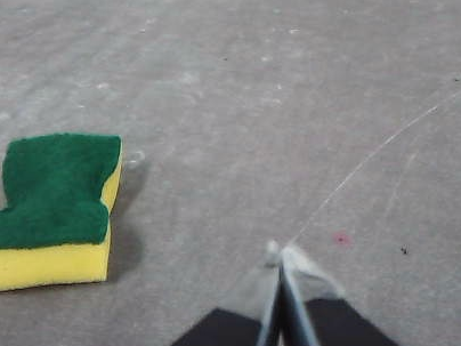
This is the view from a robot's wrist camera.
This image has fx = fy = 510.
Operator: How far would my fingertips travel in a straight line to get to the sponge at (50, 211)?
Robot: ~17.9 cm
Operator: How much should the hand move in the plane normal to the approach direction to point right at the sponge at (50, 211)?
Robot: left 11.9 cm; down 4.9 cm
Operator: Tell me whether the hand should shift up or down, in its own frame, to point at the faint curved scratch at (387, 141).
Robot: down
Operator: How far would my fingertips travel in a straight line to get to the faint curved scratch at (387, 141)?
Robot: ~28.0 cm
